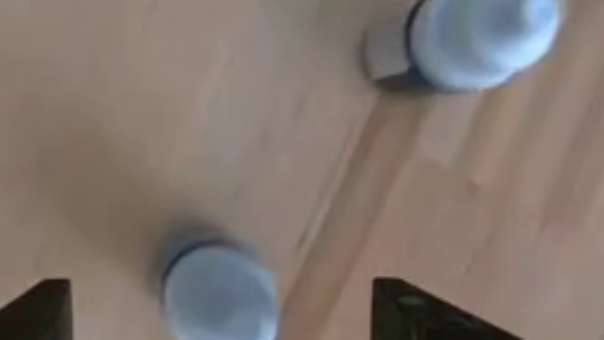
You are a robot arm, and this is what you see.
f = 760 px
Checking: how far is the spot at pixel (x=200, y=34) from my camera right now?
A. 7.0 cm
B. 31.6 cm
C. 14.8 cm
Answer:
C
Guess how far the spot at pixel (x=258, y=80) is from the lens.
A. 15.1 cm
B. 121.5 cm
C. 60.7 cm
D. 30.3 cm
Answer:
A
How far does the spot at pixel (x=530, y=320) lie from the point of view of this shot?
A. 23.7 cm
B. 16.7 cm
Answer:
B
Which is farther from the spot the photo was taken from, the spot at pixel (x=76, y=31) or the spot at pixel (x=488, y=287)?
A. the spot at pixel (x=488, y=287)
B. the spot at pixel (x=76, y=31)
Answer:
A
